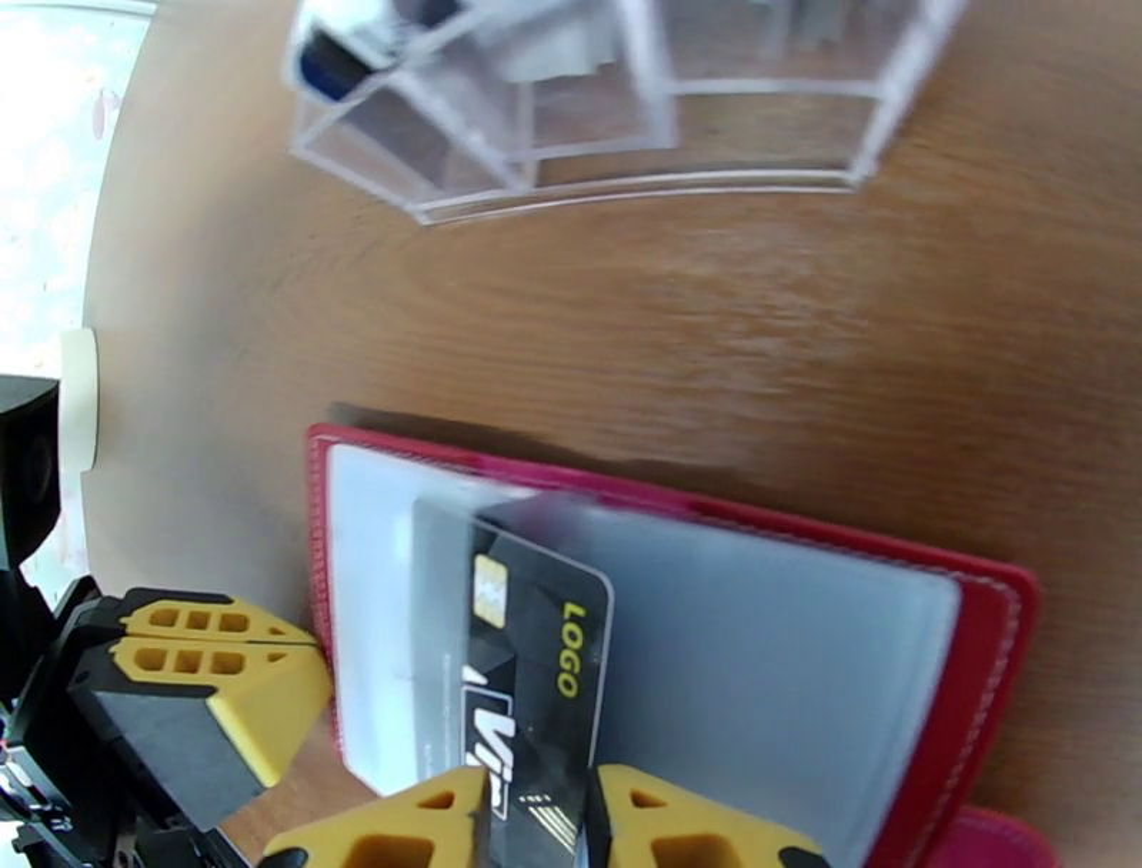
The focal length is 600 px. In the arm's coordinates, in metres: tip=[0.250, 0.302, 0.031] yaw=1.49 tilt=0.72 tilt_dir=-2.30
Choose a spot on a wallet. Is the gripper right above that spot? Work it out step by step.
Wallet: at (811, 673)
Spot straight below the gripper: (590, 761)
Offset right in the image ~ 0.033 m
Offset up in the image ~ 0.018 m
Image right, in the arm's axes = (cos(yaw), sin(yaw)) = (cos(1.49), sin(1.49)) = (0.081, 0.997)
Image up, in the arm's axes = (-sin(yaw), cos(yaw)) = (-0.997, 0.081)
Move = offset right * image right + offset up * image up = 0.033 * (0.081, 0.997) + 0.018 * (-0.997, 0.081) = (-0.015, 0.034) m
New position = tip + move = (0.250, 0.302) + (-0.015, 0.034) = (0.235, 0.336) m
Distance to move = sqrt((-0.015)**2 + 0.034**2) = 0.037 m
Lined up (within 0.02 m)? 0.037 >= 0.02, so no
